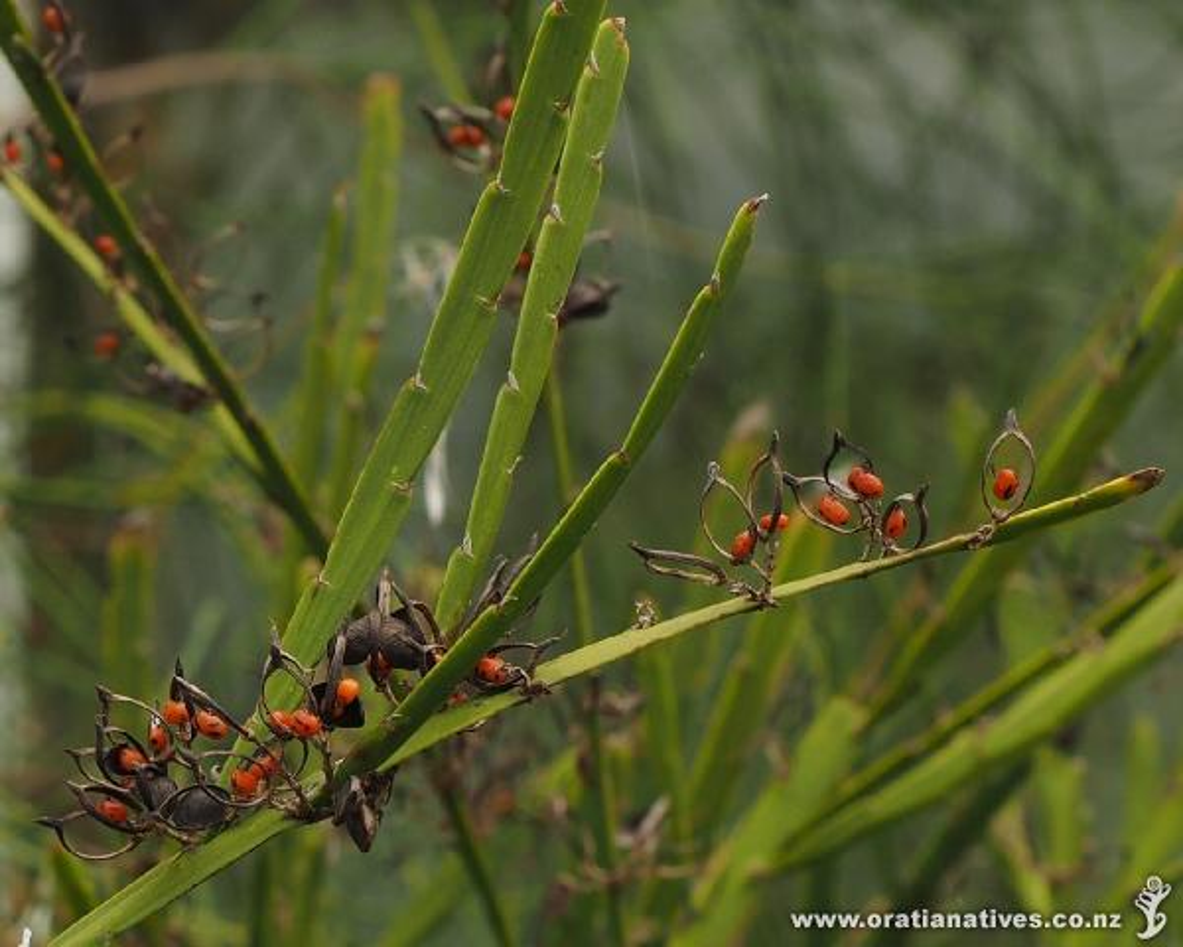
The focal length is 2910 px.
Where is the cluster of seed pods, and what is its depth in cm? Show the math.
Location: (275, 766)
Endpoints: (46, 825), (555, 640)
Size in the image = sqrt((555 - 46)^2 + (825 - 640)^2) = 542 px
Real size ≈ 4.5 cm
Depth = focal length * real size / size in the image = 2910 * 4.5 / 542 = 24.2 cm
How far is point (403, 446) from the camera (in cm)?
24.2
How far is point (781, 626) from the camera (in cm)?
35.8
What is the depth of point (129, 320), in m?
0.301
